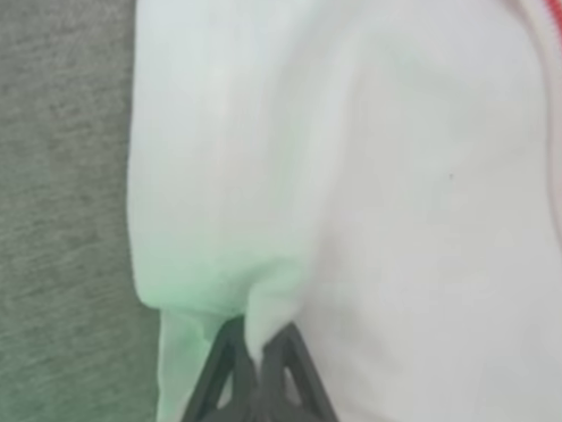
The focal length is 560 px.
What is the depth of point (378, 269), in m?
0.108
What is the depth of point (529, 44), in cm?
11.5
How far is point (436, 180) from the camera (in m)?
0.112
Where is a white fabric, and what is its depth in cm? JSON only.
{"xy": [341, 183], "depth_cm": 10.7}
